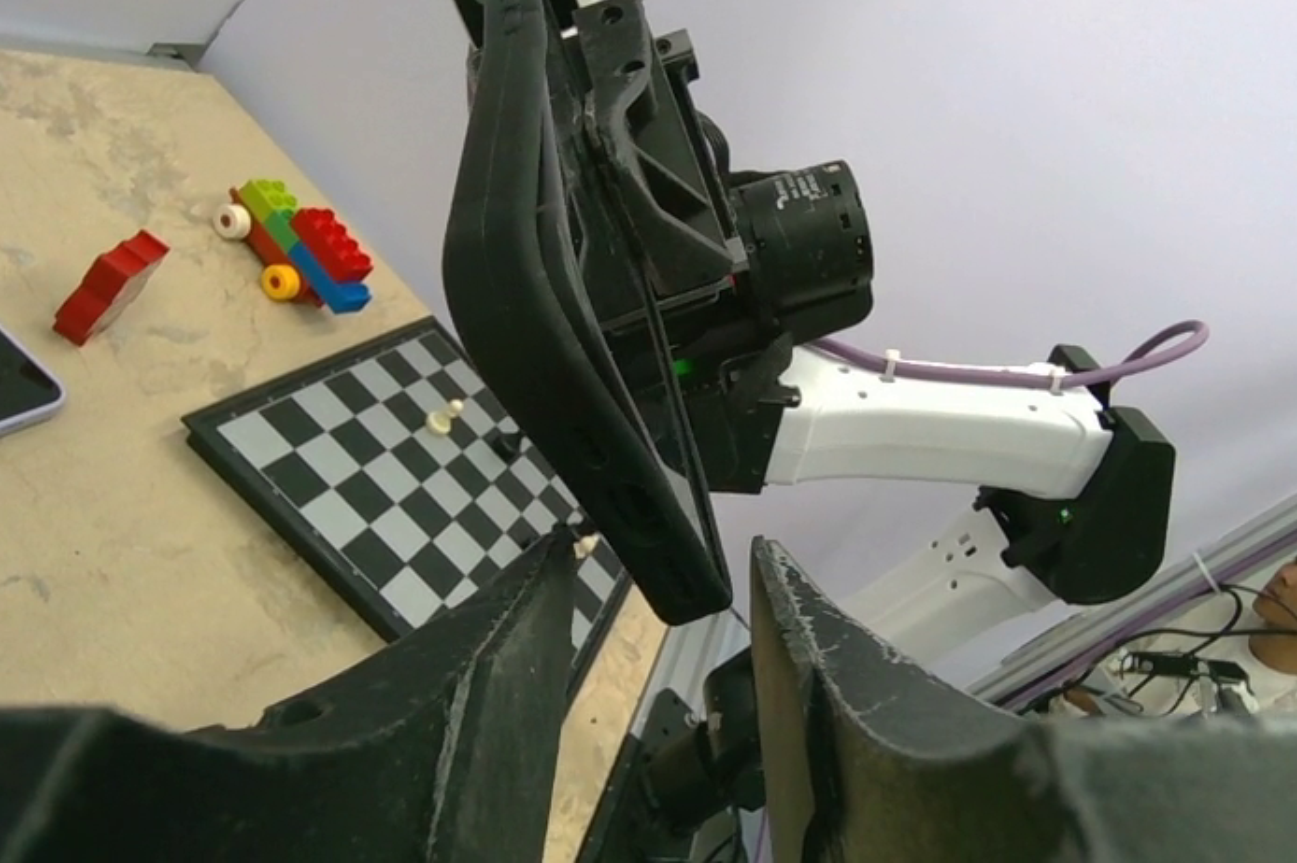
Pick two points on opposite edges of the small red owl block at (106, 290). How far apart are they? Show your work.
True size ≈ 7.9 cm
Edge pixels: (69, 341), (148, 234)
Apparent size = √((148 − 69)² + (341 − 234)²) = 133 px
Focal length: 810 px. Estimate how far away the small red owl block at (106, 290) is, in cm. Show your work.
Depth = focal length × true size / apparent size = 810 × 7.9 / 133 = 48.1 cm
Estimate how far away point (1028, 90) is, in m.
0.693
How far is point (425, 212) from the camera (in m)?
0.813
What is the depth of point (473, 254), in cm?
8.7
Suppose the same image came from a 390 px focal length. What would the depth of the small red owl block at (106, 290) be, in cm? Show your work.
Depth = focal length × true size / apparent size = 390 × 7.9 / 133 = 23.2 cm
